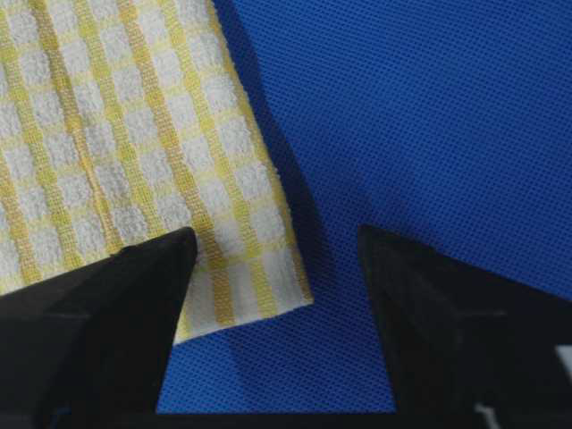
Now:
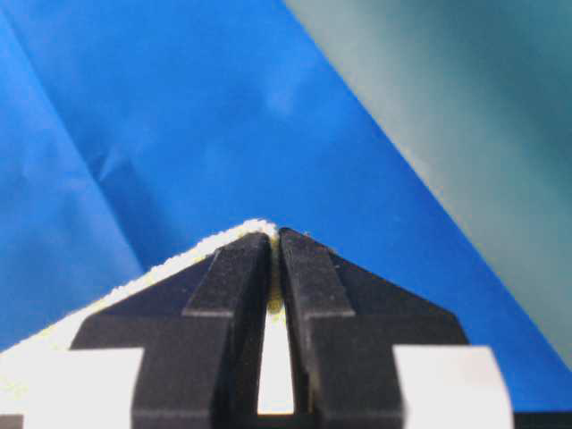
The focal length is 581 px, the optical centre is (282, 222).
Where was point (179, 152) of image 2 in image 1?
out of view
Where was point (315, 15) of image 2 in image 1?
out of view
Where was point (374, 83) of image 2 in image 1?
out of view
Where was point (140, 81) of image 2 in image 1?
out of view
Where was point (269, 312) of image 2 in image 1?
moved
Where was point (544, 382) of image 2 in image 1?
out of view
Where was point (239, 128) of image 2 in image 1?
out of view
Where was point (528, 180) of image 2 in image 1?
out of view
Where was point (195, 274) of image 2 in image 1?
on the gripper
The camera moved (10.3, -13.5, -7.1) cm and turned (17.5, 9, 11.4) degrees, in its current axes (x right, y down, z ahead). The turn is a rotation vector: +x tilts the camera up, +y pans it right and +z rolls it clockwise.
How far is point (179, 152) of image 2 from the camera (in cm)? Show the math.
Same point in image 1: out of view, so can't triangulate
Estimated depth ≈ 32.2 cm
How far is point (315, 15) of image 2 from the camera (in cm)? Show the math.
Same point in image 1: out of view, so can't triangulate
Estimated depth ≈ 33.8 cm
